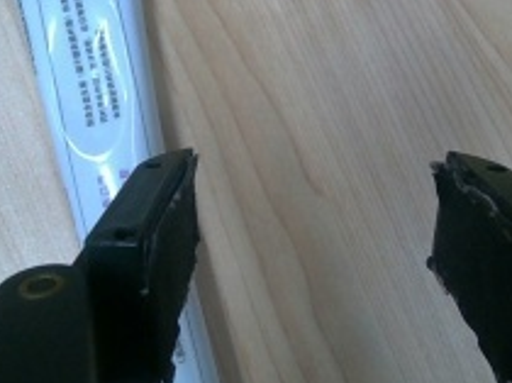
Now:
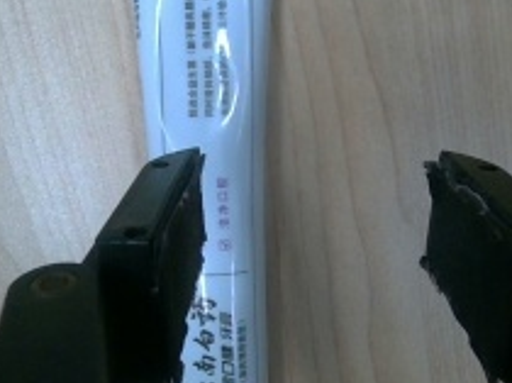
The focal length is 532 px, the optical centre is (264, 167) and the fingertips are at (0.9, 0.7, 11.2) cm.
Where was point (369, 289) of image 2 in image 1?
[302, 269]
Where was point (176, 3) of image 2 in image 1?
[62, 39]
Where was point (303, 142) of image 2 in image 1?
[205, 143]
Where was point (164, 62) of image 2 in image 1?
[59, 87]
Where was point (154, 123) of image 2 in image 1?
[58, 135]
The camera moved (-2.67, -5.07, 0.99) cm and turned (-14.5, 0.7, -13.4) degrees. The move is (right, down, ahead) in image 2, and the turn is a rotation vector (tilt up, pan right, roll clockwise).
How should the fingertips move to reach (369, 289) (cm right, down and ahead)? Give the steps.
Same point in image 1: (302, 269)
Lens distortion: small
Corrected for the turn = (302, 269) rotated by (14.5, -0.7, 13.4) degrees = (286, 139)
Parallax in y = 139 − 289 = -150 px
Pixels from centre = 139 − 167 = -28 px
Depth = (focal length × move down − pixels from centre × move ahead) ÷ parallax = (532 × (-5.07) − (-28) × 0.99) ÷ (-150) = (-2697.24 − (-27.72)) ÷ (-150) = -2669.52 ÷ (-150) = 17.8 cm
Right of the camera = (x − centre x) × depth ÷ focal length = (369 − 264) × 17.8 ÷ 532 = 3.5 cm
Down from the camera = (y − centre y) × depth ÷ focal length = (289 − 167) × 17.8 ÷ 532 = 4.1 cm
From the fingertips = (right, down, depth) − fingertips = (3.5, 4.1, 17.8) − (0.9, 0.7, 11.2) = (2.6, 3.4, 6.6) cm
Between the fingers? no
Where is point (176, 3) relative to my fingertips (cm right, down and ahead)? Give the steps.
Same point in image 1: (62, 39)
Lens distortion: small
Corrected for the turn = (62, 39) rotated by (14.5, -0.7, 13.4) degrees = (87, -168)
Parallax in y = -168 − 3 = -171 px
Pixels from centre = -168 − 167 = -335 px
Depth = (focal length × move down − pixels from centre × move ahead) ÷ parallax = (532 × (-5.07) − (-335) × 0.99) ÷ (-171) = (-2697.24 − (-331.65)) ÷ (-171) = -2365.59 ÷ (-171) = 13.8 cm
Right of the camera = (x − centre x) × depth ÷ focal length = (176 − 264) × 13.8 ÷ 532 = -2.3 cm
Down from the camera = (y − centre y) × depth ÷ focal length = (3 − 167) × 13.8 ÷ 532 = -4.3 cm
From the fingertips = (right, down, depth) − fingertips = (-2.3, -4.3, 13.8) − (0.9, 0.7, 11.2) = (-3.2, -5.0, 2.6) cm
Between the fingers? no
